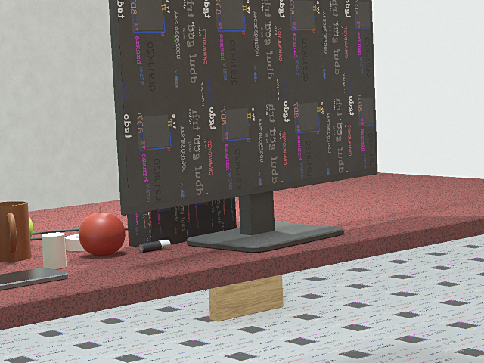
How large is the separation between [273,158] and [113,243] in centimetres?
29.8

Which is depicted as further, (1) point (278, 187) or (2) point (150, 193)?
(1) point (278, 187)

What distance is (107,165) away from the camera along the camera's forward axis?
5.898 metres

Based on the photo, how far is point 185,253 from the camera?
1.713 metres

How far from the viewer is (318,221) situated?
1.988 metres

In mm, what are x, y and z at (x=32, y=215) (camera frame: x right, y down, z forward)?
(-422, 69, 2267)

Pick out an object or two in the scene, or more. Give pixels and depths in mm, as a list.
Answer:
- mug (14, 231): 1673 mm
- monitor (241, 107): 1758 mm

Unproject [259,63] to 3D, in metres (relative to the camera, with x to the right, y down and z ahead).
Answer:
(0.027, -0.187, 1.782)

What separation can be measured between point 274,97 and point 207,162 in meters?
0.181

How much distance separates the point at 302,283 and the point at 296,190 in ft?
6.957

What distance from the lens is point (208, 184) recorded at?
1.713 meters

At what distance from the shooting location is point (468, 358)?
3.341m

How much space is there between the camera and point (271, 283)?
13.499 feet

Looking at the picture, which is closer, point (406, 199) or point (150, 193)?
point (150, 193)

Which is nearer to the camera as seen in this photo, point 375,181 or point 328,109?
point 328,109

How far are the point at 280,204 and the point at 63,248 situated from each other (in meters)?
0.716

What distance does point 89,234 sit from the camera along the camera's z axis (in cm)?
169.8

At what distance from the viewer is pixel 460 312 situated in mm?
3938
